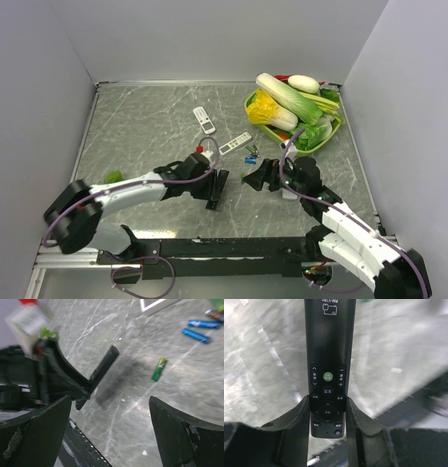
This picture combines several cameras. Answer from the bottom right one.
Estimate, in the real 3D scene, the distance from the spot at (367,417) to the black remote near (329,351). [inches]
2.3 inches.

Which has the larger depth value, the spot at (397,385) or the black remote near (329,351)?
The spot at (397,385).

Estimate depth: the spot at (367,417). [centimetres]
9.2 centimetres.

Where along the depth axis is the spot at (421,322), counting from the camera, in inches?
9.1 inches.

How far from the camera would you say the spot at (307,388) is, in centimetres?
18.4 centimetres.

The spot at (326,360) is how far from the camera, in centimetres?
11.4 centimetres.

